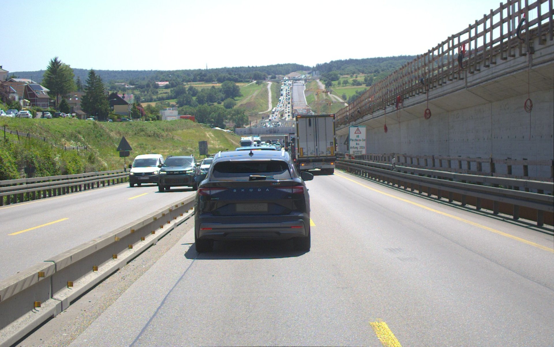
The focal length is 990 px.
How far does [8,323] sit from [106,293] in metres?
3.42

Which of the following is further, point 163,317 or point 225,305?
point 225,305

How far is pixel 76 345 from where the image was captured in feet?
26.5

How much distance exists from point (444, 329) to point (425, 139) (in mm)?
53070

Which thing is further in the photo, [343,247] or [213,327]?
[343,247]

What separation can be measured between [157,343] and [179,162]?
4126 centimetres

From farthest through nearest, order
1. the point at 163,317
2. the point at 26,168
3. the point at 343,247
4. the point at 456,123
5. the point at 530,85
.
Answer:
the point at 456,123, the point at 26,168, the point at 530,85, the point at 343,247, the point at 163,317

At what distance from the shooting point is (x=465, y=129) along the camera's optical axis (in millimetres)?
47326

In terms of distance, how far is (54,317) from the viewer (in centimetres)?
905

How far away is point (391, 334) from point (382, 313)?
1.07 m

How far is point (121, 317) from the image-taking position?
9.45 m

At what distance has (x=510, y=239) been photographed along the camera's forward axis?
689 inches

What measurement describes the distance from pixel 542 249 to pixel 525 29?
1629 centimetres

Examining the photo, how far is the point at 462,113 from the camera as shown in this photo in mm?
47812

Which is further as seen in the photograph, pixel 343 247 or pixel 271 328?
pixel 343 247

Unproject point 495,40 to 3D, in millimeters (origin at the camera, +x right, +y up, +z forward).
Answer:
(7812, 4548, 34979)

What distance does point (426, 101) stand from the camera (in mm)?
52988

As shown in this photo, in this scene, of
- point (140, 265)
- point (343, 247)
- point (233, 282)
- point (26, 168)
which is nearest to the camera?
point (233, 282)

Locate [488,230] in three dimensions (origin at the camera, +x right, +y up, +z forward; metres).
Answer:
(4.21, -1.18, 19.56)

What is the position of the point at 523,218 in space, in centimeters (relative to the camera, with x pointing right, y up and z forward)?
(567, -109, 2254)

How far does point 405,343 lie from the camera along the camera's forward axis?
8081mm

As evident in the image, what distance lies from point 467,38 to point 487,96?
2.45 m

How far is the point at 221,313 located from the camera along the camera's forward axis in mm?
9768
